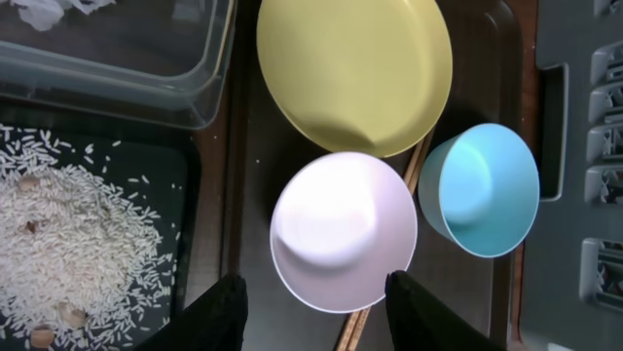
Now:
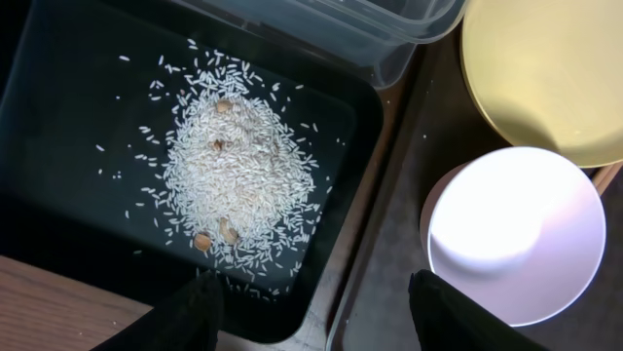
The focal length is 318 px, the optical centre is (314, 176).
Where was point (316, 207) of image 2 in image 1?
[169, 256]
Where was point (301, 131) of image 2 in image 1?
[131, 186]
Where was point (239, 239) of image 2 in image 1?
[90, 317]
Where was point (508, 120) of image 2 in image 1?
[326, 129]
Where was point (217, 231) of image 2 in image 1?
[58, 319]
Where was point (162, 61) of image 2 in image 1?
out of view
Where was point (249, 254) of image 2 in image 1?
[107, 329]
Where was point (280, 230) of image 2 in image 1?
[136, 292]
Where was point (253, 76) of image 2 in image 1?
[58, 143]
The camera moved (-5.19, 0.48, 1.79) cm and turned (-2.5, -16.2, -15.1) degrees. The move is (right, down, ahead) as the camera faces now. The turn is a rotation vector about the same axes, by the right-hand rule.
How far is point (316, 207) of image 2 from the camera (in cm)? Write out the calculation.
In image 1: (169, 256)
Lens distortion: small
Corrected for the turn = (169, 256) rotated by (2.5, 16.2, 15.1) degrees = (255, 210)
Shift in x = 255 - 316 = -61 px
Pixels from centre = 255 - 314 = -59 px
Depth = (focal length × move right - pixels from centre × move ahead) / shift = (318 × (-5.19) - (-59) × 1.79) / (-61) = (-1650.42 - (-105.61)) / (-61) = -1544.81 / (-61) = 25.3 cm
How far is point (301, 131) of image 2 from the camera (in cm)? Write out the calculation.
In image 1: (131, 186)
Lens distortion: small
Corrected for the turn = (131, 186) rotated by (2.5, 16.2, 15.1) degrees = (240, 140)
Shift in x = 240 - 301 = -61 px
Pixels from centre = 240 - 314 = -74 px
Depth = (focal length × move right - pixels from centre × move ahead) / shift = (318 × (-5.19) - (-74) × 1.79) / (-61) = (-1650.42 - (-132.46)) / (-61) = -1517.96 / (-61) = 24.9 cm
